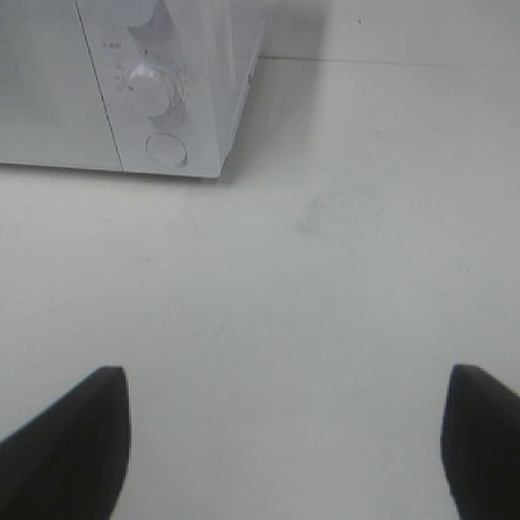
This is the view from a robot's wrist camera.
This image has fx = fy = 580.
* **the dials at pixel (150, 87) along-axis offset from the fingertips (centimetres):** 36.9
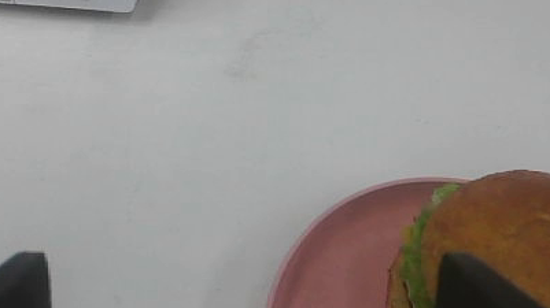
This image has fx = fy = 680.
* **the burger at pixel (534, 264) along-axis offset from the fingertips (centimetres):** 10.9
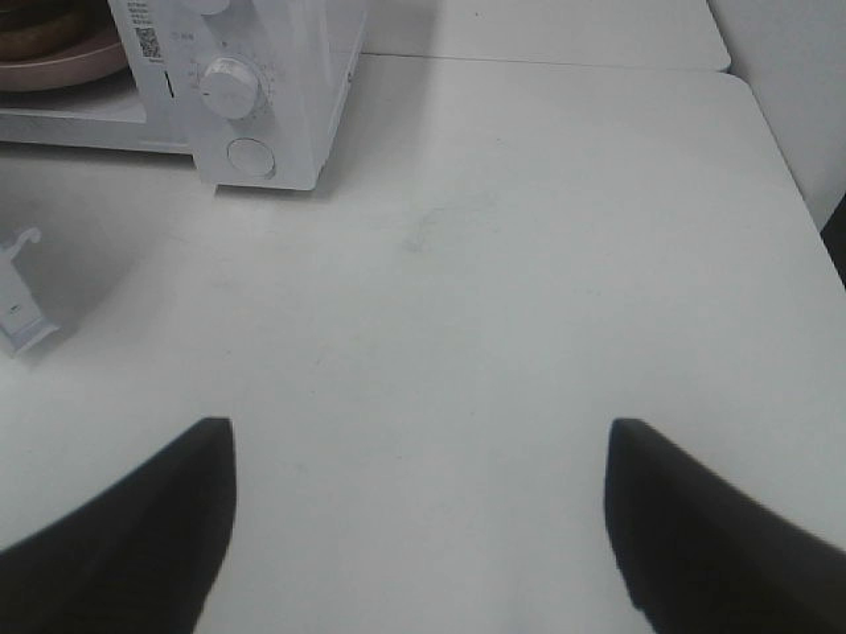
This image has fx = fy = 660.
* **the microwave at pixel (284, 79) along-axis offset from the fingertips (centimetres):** 37.5
